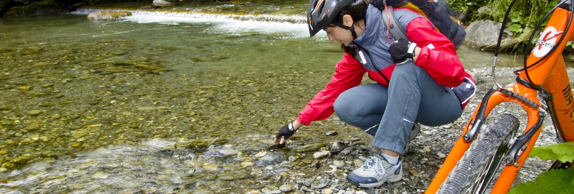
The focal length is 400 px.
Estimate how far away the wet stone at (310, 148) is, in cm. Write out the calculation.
Endpoints: (294, 150), (325, 145)
True size ≈ 26.7 cm
Size in the image = √((325 − 294)² + (150 − 145)²) = 31 px
Distance from the camera = focal length × true size ÷ size in the image = 400 × 26.7 ÷ 31 = 344.5 cm
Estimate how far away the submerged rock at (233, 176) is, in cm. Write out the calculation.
Endpoints: (217, 176), (249, 174)
True size ≈ 24.5 cm
Size in the image = √((249 − 217)² + (176 − 174)²) = 32 px
Distance from the camera = focal length × true size ÷ size in the image = 400 × 24.5 ÷ 32 = 306.2 cm
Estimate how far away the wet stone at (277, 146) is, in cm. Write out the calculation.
Endpoints: (267, 147), (285, 145)
True size ≈ 16.4 cm
Size in the image = √((285 − 267)² + (147 − 145)²) = 18 px
Distance from the camera = focal length × true size ÷ size in the image = 400 × 16.4 ÷ 18 = 364.4 cm
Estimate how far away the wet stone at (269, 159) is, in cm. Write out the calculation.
Endpoints: (254, 162), (285, 156)
True size ≈ 25.2 cm
Size in the image = √((285 − 254)² + (162 − 156)²) = 32 px
Distance from the camera = focal length × true size ÷ size in the image = 400 × 25.2 ÷ 32 = 315.0 cm
